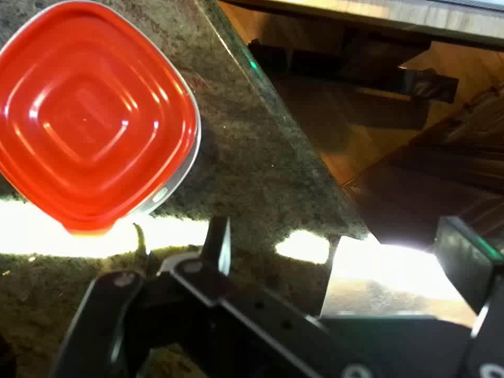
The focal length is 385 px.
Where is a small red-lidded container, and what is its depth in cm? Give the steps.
Location: (84, 116)
Opposite edges: (9, 40), (166, 198)
Size in pixels = sqrt((166 - 9)^2 + (198 - 40)^2) = 223 px
Real size ≈ 16.8 cm
Distance from the camera = focal length * real size / size in pixels = 385 * 16.8 / 223 = 29.0 cm
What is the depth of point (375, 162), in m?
1.302
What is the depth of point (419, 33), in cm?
52.5
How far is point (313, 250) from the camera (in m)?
0.397
